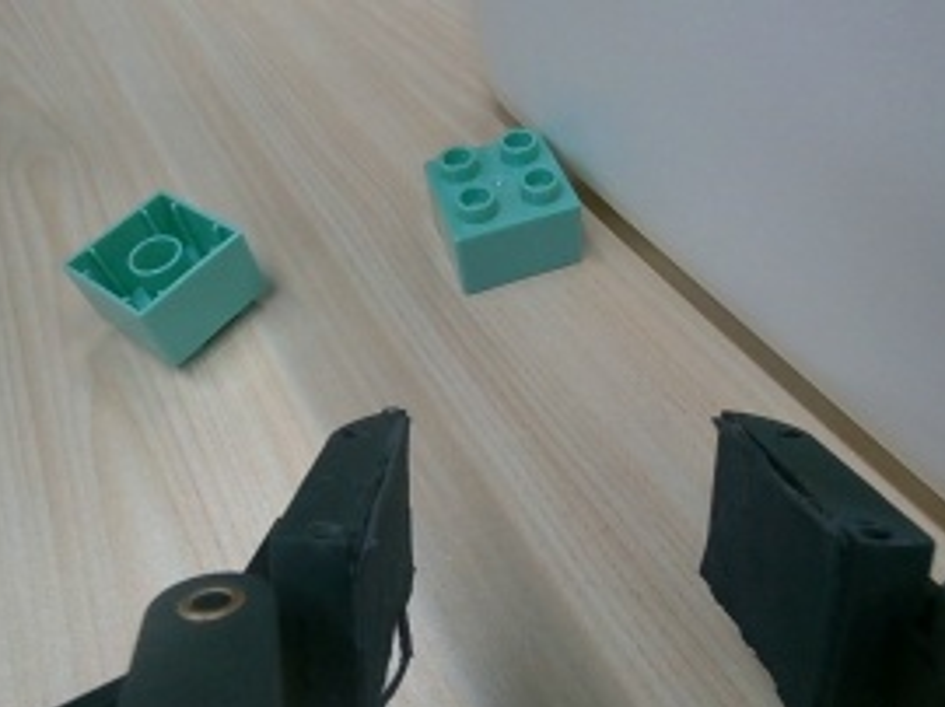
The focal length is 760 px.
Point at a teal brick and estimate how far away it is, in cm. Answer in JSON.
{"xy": [169, 278], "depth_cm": 17.9}
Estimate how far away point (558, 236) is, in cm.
18.5
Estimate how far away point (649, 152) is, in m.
0.162
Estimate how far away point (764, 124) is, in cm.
12.8
